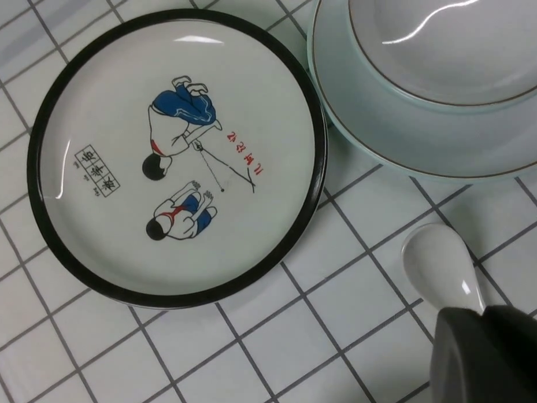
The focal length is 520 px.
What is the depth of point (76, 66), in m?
0.334
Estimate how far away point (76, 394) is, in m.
0.322
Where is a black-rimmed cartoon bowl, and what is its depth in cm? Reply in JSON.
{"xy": [177, 149], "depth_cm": 33.3}
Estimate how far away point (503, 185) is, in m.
0.308
